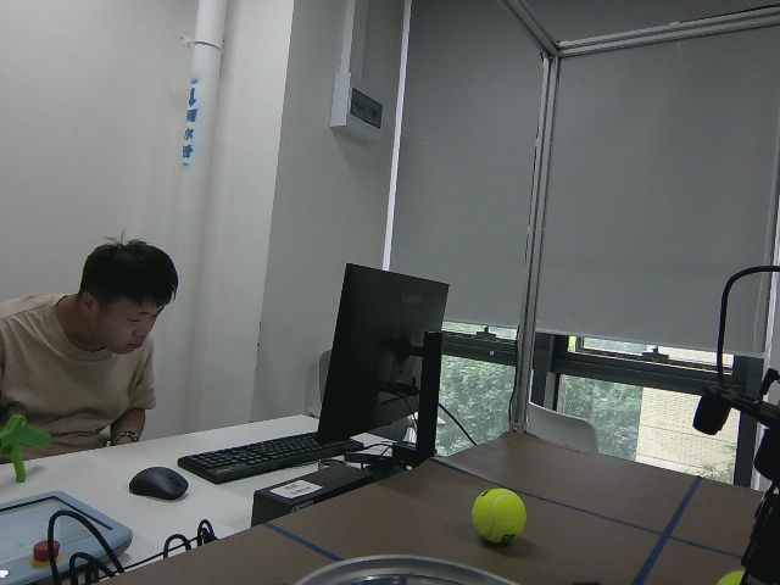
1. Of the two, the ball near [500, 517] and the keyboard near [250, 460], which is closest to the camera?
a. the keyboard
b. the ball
b
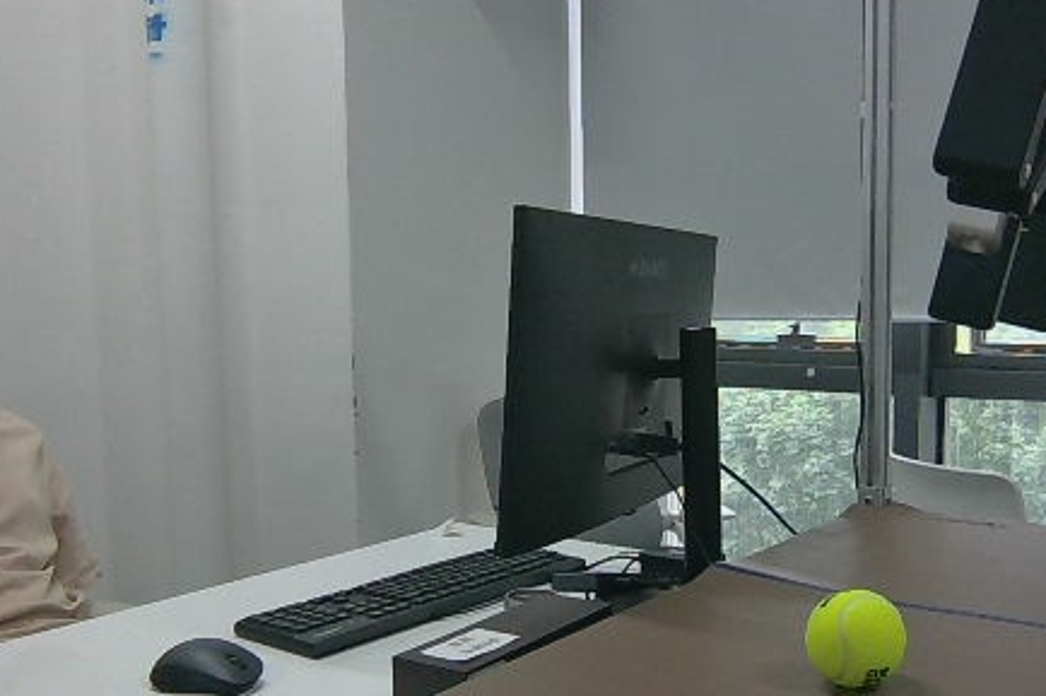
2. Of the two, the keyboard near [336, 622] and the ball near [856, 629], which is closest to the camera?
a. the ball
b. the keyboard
a
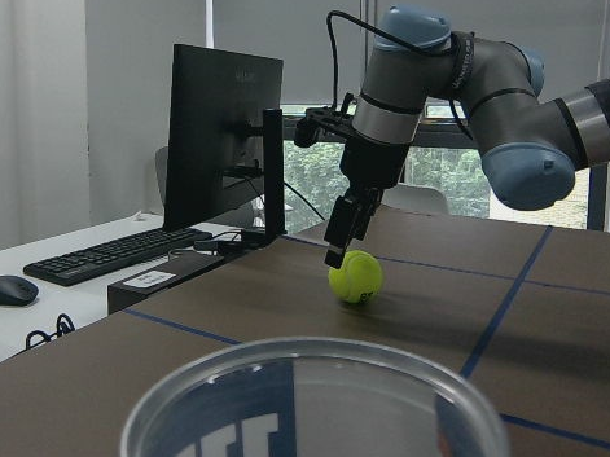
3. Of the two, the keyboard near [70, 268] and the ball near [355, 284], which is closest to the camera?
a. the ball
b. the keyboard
a
